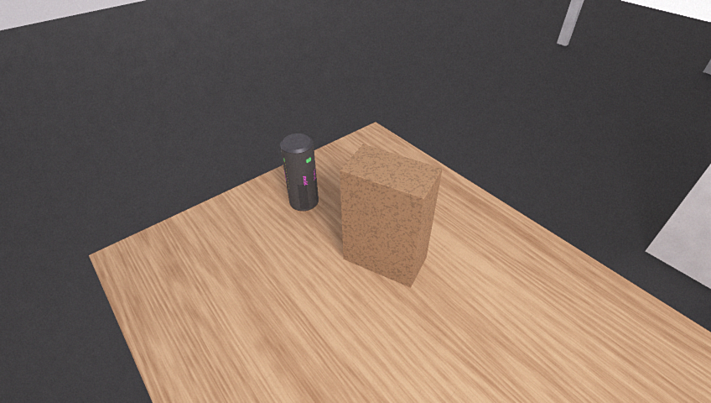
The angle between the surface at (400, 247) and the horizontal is 90°.
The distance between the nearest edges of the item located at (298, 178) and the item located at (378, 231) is 102 mm.
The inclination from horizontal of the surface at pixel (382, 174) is 0°.
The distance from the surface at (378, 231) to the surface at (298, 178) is 184 mm.
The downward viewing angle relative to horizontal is 43°.
